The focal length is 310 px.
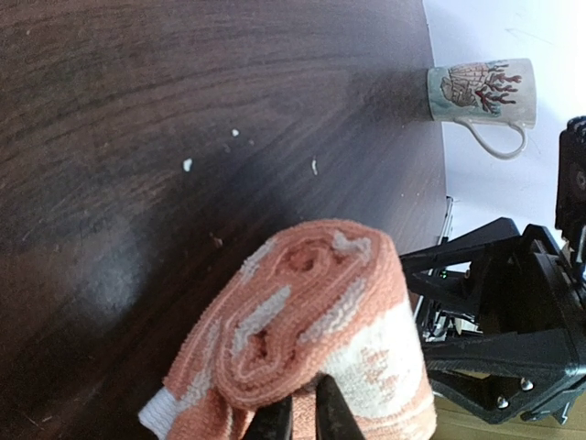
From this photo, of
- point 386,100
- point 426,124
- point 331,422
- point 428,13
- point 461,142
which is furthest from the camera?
point 461,142

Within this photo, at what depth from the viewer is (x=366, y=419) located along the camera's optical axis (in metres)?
0.092

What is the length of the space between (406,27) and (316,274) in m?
0.308

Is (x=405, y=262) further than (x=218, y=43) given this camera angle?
Yes

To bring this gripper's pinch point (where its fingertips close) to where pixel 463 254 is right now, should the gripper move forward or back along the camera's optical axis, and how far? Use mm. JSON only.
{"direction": "forward", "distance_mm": 59}

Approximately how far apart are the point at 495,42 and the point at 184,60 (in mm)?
513

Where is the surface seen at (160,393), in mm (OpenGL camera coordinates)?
(-40, -47, -74)

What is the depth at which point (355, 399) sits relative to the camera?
0.287ft

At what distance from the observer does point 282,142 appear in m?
0.115

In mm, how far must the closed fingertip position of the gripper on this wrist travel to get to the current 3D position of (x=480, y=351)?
72

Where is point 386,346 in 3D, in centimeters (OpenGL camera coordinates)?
(2.5, -3.4, -8.3)

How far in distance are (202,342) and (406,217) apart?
23.9 centimetres

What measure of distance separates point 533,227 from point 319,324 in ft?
0.526

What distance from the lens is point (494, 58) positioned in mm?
377

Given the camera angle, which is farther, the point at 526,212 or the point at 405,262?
the point at 526,212

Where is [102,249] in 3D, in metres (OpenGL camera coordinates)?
(-0.047, -0.005, -0.062)

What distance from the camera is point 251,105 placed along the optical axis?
0.099 metres

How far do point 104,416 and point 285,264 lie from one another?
68mm

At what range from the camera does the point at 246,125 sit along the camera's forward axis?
98 mm

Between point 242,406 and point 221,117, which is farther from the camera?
point 221,117

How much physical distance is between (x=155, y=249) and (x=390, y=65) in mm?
225

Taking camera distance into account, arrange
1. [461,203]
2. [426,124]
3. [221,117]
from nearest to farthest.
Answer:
[221,117], [426,124], [461,203]

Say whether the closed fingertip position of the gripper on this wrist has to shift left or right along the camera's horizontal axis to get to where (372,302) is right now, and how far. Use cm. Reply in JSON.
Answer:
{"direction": "right", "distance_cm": 1.7}

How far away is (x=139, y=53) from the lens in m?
0.063

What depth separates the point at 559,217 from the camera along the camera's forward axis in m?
0.118

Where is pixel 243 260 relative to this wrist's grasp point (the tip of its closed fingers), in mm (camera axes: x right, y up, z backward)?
(-21, 42, -10)

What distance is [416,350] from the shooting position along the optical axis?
0.302 feet
